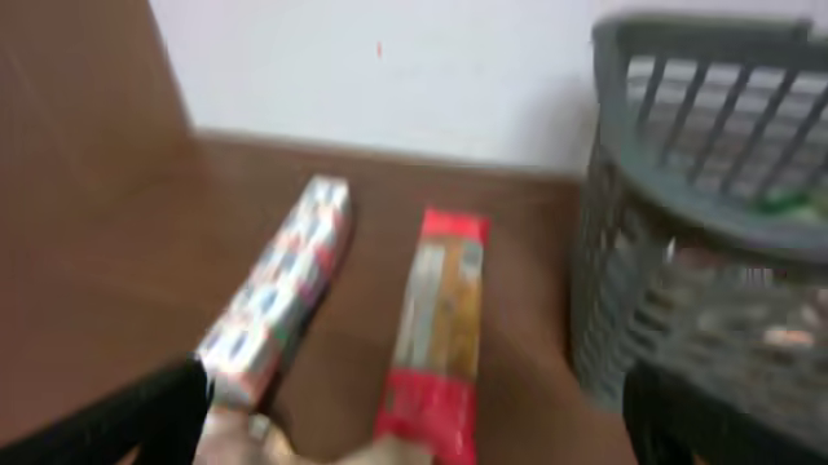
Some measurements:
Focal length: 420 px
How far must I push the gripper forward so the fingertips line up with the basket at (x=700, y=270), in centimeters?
around 11.7 cm
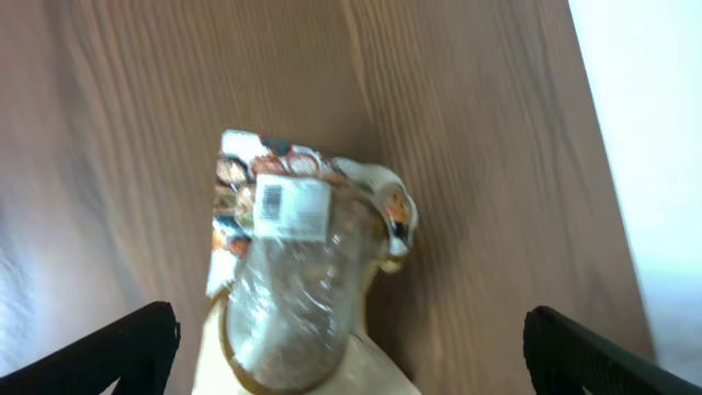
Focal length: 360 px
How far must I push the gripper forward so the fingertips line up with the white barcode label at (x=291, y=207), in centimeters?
around 13.7 cm
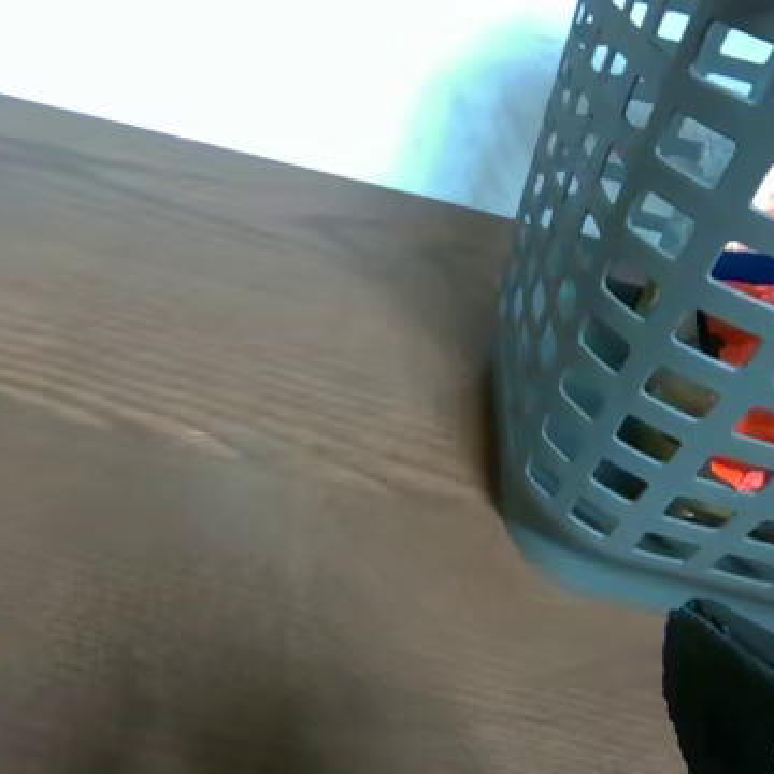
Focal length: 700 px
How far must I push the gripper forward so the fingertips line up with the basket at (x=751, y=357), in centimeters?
around 11.5 cm
